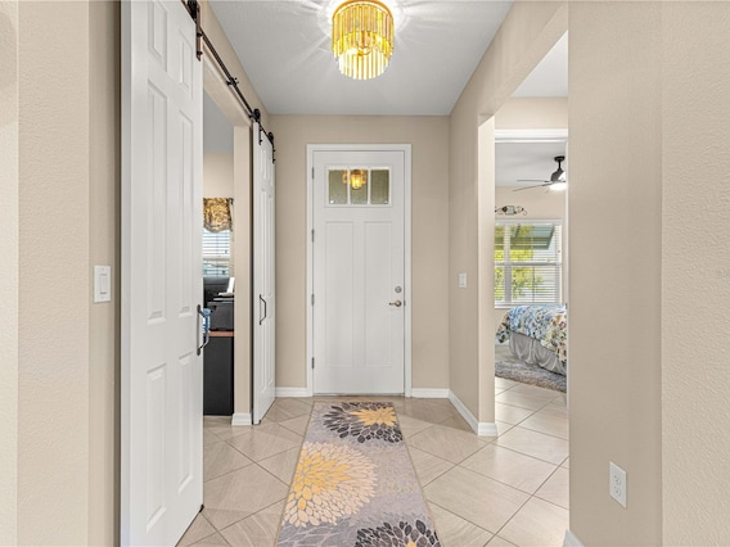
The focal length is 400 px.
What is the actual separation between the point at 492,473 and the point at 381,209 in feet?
7.71

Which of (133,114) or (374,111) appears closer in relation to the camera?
(133,114)

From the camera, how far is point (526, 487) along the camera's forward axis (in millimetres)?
2184

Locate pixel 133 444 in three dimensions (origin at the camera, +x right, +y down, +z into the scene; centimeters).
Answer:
(-78, 58, 131)

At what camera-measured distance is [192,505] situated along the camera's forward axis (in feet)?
5.87

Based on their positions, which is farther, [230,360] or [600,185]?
[230,360]

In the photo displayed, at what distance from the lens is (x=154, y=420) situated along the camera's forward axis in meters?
1.47

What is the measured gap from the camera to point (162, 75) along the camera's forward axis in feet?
4.93

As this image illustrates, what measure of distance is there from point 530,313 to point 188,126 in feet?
15.3

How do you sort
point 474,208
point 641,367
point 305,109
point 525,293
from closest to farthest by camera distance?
point 641,367, point 474,208, point 305,109, point 525,293

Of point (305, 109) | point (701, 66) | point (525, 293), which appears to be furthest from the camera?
point (525, 293)

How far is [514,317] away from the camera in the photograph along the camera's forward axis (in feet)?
18.4

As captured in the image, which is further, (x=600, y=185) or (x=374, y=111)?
(x=374, y=111)

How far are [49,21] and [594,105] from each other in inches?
66.0

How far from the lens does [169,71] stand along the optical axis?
156cm

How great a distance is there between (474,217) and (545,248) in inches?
184

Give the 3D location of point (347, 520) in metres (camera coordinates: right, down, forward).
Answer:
(-0.08, 1.15, 1.84)

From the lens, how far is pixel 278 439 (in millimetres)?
2749

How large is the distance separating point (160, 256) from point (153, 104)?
0.56m

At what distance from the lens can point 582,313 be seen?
158 centimetres

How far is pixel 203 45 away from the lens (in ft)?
6.39

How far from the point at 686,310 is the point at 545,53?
68.3 inches

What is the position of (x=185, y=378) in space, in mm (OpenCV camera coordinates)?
(-795, 463, 1728)
